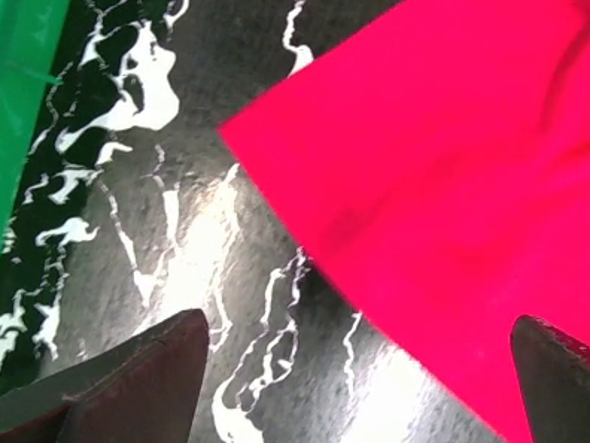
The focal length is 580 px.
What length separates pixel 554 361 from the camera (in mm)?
115

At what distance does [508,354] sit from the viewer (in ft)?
0.716

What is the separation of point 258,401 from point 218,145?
0.103 meters

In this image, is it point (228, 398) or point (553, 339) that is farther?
point (228, 398)

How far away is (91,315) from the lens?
239mm

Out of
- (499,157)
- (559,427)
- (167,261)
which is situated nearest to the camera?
(559,427)

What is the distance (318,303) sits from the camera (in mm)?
230

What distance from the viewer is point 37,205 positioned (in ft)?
0.782

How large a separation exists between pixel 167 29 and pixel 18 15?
0.060m

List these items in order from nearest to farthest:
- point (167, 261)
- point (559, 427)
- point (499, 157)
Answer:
1. point (559, 427)
2. point (499, 157)
3. point (167, 261)

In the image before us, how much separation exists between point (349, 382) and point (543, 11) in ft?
0.534

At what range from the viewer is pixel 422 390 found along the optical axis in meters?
0.228

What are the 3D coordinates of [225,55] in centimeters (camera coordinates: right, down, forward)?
(-2.5, -6.2, 22.9)

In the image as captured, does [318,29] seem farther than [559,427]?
Yes

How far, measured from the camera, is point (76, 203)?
0.237 m

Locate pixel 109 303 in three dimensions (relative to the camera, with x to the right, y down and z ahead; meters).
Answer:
(-0.073, 0.033, 0.238)

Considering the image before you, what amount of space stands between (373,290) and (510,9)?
0.390 ft

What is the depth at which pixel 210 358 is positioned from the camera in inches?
9.27

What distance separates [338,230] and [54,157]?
4.44 inches

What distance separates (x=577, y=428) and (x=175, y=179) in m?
0.174

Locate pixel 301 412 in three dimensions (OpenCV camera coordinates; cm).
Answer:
(0.3, 7.8, 23.3)

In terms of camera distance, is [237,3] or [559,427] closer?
[559,427]

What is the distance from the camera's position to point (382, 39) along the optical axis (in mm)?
221
